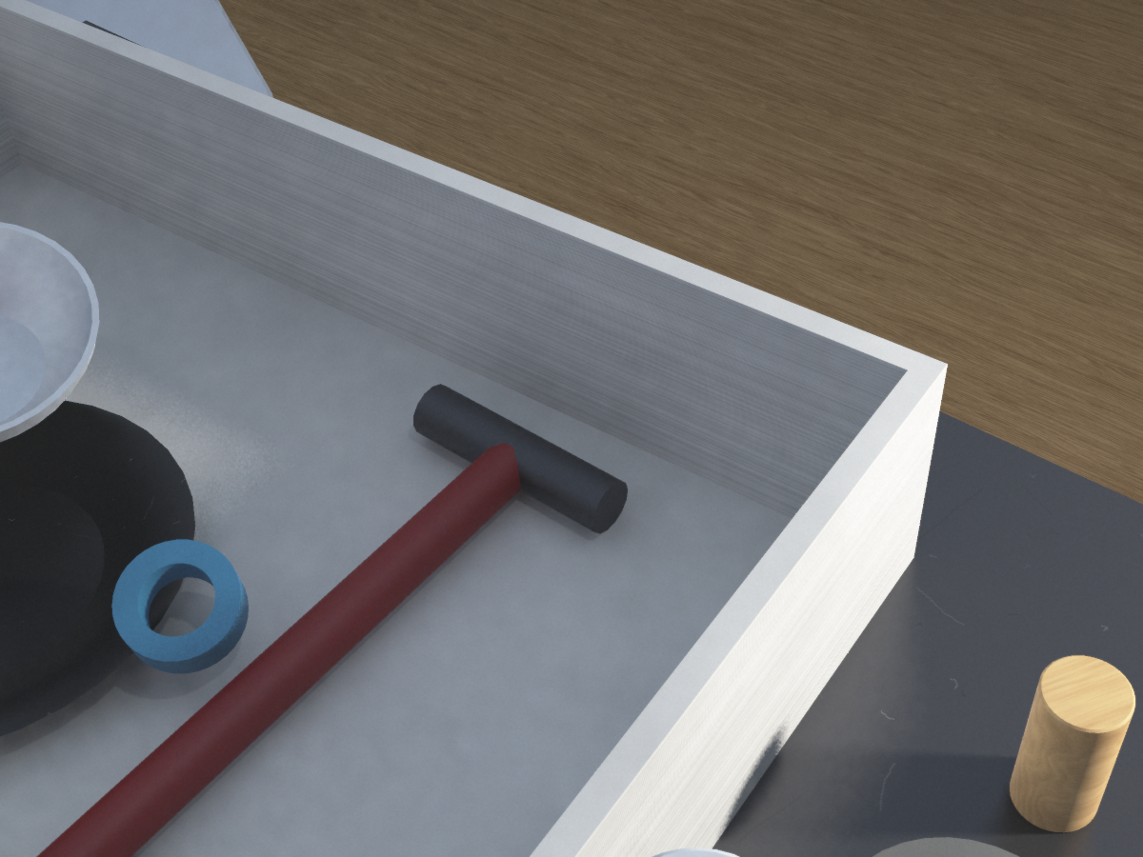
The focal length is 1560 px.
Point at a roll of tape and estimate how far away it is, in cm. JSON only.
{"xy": [160, 574], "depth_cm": 66.3}
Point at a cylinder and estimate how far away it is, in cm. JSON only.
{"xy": [1071, 743], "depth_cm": 56.7}
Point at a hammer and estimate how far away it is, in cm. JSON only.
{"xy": [349, 613], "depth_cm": 66.7}
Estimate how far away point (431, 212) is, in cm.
74.2
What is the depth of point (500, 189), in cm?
71.8
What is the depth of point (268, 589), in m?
0.708
